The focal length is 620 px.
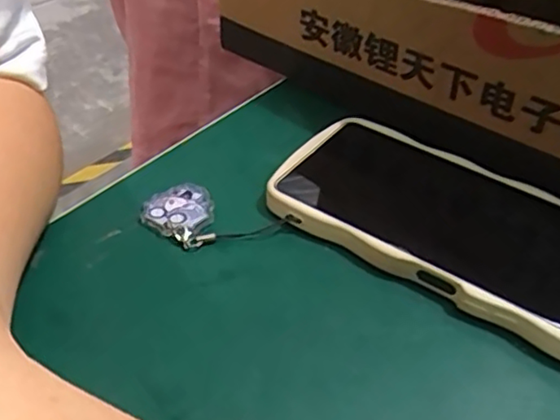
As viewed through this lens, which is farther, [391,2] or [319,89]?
[319,89]

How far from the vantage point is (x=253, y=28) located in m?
0.36

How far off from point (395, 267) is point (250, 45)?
0.607ft

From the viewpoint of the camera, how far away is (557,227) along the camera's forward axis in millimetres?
289

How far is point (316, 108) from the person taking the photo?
0.35 m

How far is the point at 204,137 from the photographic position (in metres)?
0.32

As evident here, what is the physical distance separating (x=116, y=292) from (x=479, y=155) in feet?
0.59

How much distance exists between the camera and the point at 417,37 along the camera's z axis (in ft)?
0.96

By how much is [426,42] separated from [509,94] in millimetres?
45

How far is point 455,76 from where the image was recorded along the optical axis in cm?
29.4

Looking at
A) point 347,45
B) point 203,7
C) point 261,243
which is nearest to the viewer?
point 261,243

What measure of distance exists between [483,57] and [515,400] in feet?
0.49

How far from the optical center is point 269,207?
0.28 metres

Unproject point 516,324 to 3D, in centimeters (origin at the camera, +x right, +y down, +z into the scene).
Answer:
(9.0, 4.3, 23.3)

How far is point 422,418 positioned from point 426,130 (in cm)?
15.6

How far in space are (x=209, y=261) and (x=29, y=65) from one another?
0.12 metres

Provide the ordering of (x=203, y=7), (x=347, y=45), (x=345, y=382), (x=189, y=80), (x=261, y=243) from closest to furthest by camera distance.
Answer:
(x=345, y=382), (x=261, y=243), (x=347, y=45), (x=203, y=7), (x=189, y=80)

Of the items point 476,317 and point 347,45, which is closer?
point 476,317

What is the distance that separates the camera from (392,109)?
32.5 centimetres

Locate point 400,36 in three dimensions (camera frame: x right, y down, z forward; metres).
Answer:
(0.058, -0.084, 0.298)

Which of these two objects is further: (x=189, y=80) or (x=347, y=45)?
(x=189, y=80)

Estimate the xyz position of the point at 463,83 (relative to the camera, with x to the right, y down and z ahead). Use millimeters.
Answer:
(87, -60, 293)

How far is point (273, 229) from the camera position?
280 millimetres
